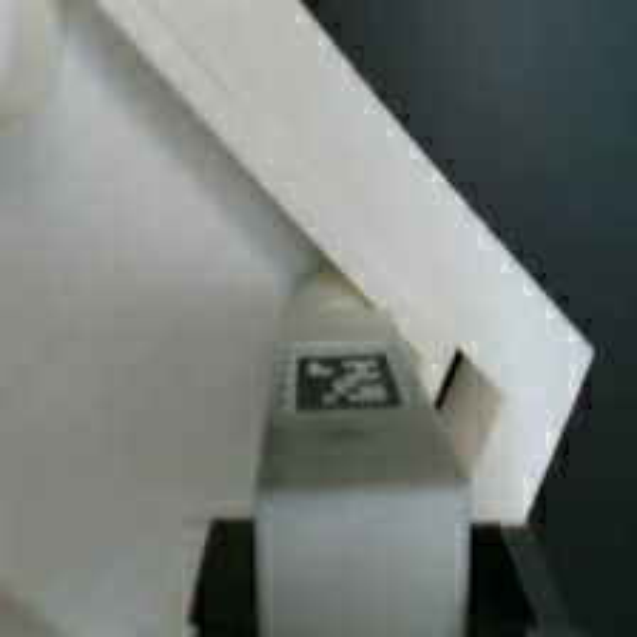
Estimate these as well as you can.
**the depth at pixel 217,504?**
165 mm

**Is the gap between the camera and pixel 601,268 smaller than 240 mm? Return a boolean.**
true

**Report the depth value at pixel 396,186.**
120 mm

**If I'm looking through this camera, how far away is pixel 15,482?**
159 mm

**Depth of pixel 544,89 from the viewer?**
148 mm

